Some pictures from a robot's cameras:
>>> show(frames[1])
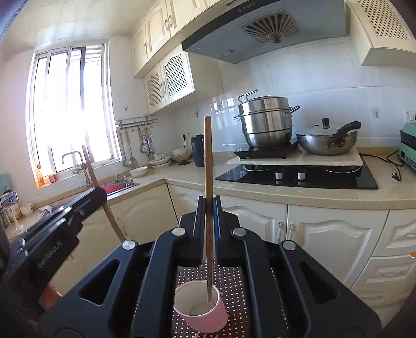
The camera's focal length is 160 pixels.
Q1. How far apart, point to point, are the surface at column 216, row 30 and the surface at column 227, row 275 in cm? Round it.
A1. 96

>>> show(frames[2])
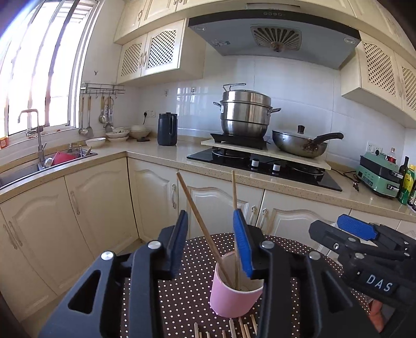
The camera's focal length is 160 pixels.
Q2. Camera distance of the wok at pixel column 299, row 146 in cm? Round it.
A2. 64

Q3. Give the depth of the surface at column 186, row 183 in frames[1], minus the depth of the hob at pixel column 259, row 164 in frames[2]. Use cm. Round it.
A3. 16

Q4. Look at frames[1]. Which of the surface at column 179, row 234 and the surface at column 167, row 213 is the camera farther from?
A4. surface at column 167, row 213

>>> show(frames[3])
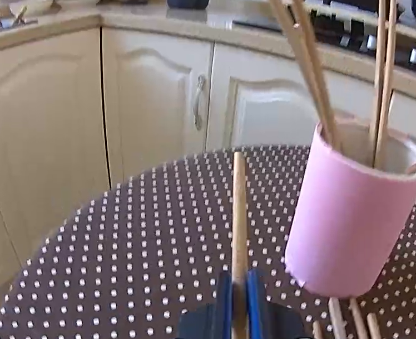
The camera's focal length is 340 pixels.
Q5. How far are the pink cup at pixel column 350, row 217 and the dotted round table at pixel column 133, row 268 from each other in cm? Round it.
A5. 16

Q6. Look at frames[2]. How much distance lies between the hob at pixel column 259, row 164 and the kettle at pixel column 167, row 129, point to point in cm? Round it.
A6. 67

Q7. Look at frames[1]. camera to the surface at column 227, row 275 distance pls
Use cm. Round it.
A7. 33

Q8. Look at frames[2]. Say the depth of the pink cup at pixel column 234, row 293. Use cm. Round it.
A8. 16

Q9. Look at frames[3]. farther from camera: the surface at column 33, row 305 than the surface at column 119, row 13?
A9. No

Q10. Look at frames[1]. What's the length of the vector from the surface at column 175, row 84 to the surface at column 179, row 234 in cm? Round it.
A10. 128

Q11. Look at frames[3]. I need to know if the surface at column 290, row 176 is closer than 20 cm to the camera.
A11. No

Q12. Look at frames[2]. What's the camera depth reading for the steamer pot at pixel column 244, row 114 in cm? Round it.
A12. 75

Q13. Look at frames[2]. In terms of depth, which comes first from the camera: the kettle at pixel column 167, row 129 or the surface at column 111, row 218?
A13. surface at column 111, row 218

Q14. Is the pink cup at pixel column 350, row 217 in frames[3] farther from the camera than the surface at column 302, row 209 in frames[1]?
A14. No

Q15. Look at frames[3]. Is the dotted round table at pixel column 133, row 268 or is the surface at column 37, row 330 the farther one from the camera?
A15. dotted round table at pixel column 133, row 268

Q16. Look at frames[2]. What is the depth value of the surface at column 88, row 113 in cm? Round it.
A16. 100

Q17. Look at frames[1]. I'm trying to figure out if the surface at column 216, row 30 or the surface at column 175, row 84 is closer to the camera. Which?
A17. surface at column 216, row 30

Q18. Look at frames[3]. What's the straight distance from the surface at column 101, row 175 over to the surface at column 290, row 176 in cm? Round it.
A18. 94

